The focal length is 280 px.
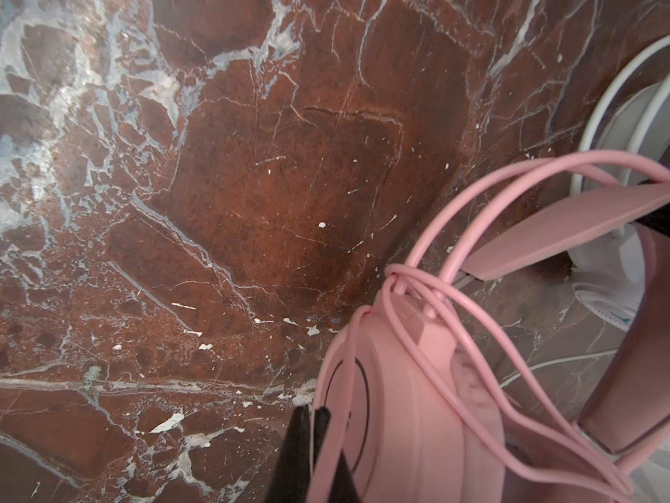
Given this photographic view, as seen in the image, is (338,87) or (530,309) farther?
(530,309)

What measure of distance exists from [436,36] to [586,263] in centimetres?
21.5

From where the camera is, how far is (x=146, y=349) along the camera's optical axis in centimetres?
18.0

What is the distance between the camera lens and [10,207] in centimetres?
12.6

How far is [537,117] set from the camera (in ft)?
0.735

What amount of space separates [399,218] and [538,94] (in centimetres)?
12.5

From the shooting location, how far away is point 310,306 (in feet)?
0.707

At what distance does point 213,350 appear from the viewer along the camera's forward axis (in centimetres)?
19.9

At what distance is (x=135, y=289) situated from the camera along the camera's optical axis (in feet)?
0.535

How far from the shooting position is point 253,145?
15.9cm

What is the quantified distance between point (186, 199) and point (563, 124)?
0.903 feet

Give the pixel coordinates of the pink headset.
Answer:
(404, 413)

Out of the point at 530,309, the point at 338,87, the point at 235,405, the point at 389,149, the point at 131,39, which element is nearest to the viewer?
the point at 131,39

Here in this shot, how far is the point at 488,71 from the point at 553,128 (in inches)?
3.04

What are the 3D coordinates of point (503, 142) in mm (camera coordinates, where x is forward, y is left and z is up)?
(222, -121, 74)

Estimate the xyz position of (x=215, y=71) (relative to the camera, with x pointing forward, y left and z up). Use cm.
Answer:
(13.9, 6.2, 8.6)

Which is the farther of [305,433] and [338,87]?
[338,87]

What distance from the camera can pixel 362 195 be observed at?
19.6cm
